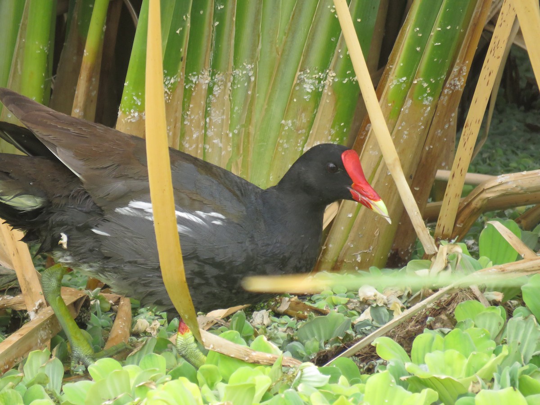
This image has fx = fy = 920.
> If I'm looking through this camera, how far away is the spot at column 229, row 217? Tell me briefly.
48.0cm from the camera.
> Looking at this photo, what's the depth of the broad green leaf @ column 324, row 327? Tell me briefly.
Approximately 47.9cm.
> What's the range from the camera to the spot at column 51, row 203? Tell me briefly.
48.1cm from the camera.
